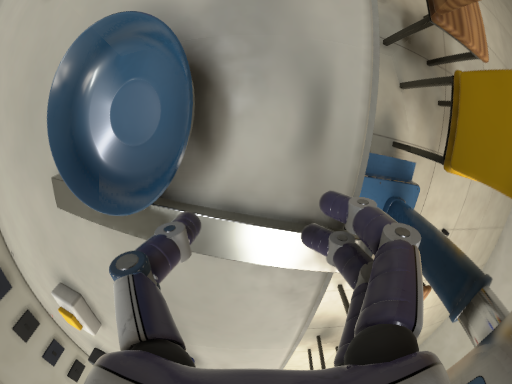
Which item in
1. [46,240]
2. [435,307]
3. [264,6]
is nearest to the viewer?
[264,6]

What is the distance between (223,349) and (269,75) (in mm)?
464

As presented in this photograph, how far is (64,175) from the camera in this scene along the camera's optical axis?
0.133m

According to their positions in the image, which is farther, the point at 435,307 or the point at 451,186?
the point at 435,307

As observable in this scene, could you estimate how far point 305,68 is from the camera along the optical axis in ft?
0.488

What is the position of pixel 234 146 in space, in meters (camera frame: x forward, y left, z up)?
(0.178, 0.019, 0.041)

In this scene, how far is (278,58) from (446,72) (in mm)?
1575

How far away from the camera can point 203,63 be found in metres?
0.150

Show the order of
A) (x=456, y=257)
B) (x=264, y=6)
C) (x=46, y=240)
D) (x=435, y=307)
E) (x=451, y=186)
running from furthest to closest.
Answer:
1. (x=435, y=307)
2. (x=451, y=186)
3. (x=456, y=257)
4. (x=46, y=240)
5. (x=264, y=6)

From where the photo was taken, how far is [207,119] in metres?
0.169

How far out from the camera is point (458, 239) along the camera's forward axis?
1.198 meters

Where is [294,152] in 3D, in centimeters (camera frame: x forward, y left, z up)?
(17.7, -3.5, 3.6)

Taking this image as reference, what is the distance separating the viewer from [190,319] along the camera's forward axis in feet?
0.923

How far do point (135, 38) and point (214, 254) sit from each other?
22.6cm

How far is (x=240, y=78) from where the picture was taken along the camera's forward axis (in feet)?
0.509

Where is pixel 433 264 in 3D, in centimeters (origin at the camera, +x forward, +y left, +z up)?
(44.8, -58.9, -24.0)

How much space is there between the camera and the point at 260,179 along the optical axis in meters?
0.188

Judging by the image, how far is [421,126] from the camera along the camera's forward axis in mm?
907

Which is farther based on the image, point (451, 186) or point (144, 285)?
point (451, 186)

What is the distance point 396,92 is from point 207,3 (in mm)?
1192

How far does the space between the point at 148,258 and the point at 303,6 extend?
0.744ft

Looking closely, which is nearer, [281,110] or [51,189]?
[281,110]

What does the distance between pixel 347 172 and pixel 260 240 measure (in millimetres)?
108
